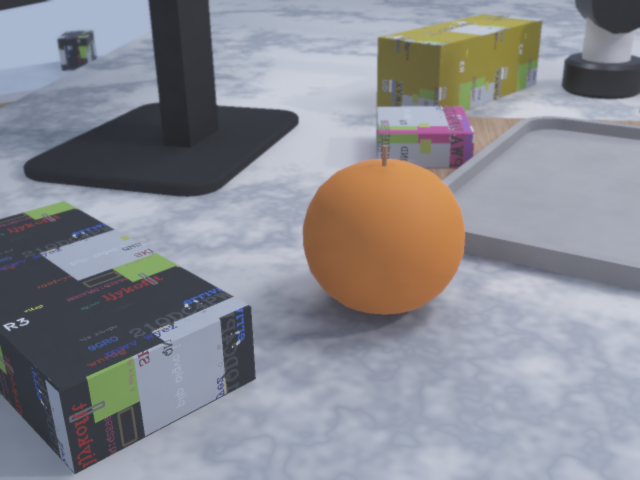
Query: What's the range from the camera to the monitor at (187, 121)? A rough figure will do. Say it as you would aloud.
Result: Sixty-one centimetres
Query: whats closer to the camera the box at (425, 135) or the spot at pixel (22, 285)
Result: The spot at pixel (22, 285)
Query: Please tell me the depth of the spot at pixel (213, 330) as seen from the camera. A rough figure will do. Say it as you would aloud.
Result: Thirty-one centimetres
